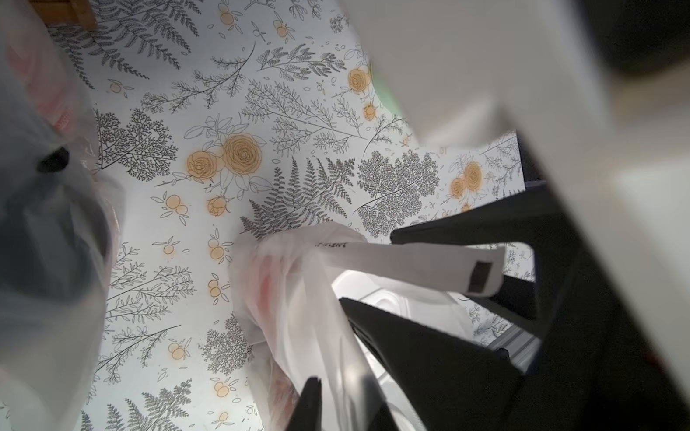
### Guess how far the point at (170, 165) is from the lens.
27.5 centimeters

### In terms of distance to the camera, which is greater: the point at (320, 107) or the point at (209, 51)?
the point at (320, 107)

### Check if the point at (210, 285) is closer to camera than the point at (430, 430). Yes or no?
no

